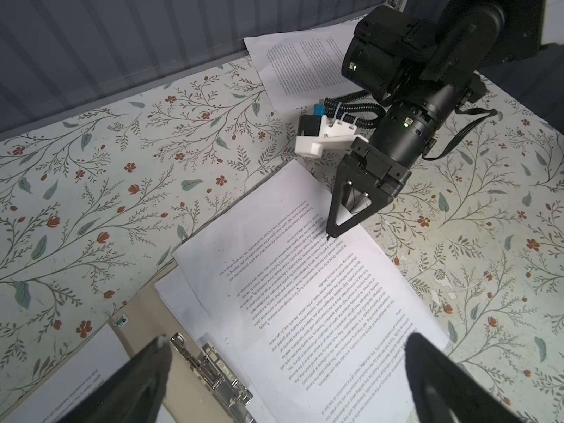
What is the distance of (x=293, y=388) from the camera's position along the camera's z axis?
0.26 m

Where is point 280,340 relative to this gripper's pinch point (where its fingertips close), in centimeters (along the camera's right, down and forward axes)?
(-0.3, 9.0, 18.4)

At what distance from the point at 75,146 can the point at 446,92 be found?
1.697 ft

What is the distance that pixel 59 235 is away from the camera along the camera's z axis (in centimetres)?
32.5

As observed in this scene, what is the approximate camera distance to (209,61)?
52.0 cm

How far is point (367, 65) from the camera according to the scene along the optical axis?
0.25m

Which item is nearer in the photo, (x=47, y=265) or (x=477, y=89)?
(x=477, y=89)

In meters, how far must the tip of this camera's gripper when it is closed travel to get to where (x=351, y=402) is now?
0.23

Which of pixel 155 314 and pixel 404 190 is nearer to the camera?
pixel 155 314

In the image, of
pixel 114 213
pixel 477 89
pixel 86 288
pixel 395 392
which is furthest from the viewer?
pixel 114 213

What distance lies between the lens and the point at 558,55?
448mm

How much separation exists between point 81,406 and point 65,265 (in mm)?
333

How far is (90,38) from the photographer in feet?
1.27

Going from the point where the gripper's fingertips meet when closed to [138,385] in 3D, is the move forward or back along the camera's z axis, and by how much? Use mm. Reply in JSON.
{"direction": "back", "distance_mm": 19}

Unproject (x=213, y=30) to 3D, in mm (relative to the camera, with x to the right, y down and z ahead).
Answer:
(-136, -337, 477)

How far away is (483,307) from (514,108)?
410mm

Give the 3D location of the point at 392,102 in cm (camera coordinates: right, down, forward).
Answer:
(12.5, -11.6, 26.6)

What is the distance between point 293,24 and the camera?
0.56m

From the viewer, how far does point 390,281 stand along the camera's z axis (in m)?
0.31

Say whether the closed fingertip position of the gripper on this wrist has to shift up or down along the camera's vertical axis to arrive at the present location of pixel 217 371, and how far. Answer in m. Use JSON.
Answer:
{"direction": "down", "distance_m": 0.108}

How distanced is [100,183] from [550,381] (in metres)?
0.64

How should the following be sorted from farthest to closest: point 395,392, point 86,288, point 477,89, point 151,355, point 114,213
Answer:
point 114,213 > point 86,288 > point 395,392 > point 477,89 > point 151,355

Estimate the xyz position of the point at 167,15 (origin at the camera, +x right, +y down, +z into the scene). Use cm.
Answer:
(-20.0, -32.0, 41.9)

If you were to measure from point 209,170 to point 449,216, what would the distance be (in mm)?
380

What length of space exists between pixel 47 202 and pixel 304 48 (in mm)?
531

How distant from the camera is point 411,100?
0.24 metres

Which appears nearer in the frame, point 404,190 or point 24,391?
point 24,391
